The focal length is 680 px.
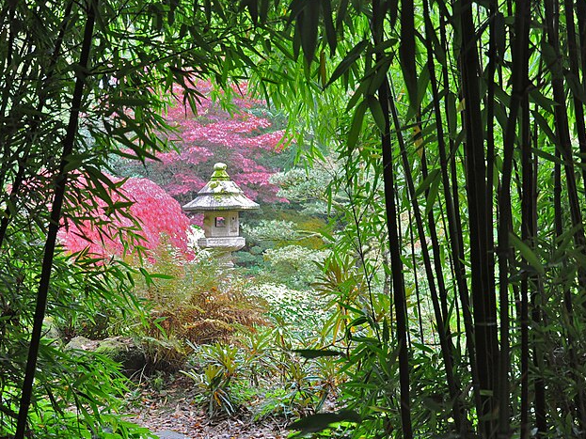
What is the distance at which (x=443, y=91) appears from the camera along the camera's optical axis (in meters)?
0.95

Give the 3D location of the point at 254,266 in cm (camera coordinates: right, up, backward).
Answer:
(-51, -63, -901)

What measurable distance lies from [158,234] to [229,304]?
897 millimetres

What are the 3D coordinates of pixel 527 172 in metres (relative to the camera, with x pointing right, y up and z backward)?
(0.26, 0.05, -0.76)

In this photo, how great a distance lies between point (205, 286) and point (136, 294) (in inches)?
21.9

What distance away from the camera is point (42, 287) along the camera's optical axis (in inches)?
48.1

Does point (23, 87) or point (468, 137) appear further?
point (23, 87)

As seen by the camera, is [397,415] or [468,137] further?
[397,415]

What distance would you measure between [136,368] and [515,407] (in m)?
4.44

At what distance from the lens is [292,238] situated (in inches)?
302

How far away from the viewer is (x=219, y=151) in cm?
947

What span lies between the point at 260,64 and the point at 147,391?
3458 mm

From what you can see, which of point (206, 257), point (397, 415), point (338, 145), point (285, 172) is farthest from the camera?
point (285, 172)

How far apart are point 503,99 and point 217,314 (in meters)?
4.81

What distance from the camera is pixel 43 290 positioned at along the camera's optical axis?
123 cm

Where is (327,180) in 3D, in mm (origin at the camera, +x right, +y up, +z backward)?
(358, 406, -6950)

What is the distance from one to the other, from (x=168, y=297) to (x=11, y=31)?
4362 millimetres

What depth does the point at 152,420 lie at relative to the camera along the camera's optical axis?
441cm

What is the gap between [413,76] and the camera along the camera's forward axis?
0.76 metres

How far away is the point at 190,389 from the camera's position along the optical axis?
16.0 ft

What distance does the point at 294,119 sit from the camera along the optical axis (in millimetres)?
2506

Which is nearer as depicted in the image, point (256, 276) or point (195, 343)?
point (195, 343)

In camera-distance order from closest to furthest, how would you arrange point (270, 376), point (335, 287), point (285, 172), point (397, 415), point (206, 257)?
point (397, 415)
point (335, 287)
point (270, 376)
point (206, 257)
point (285, 172)
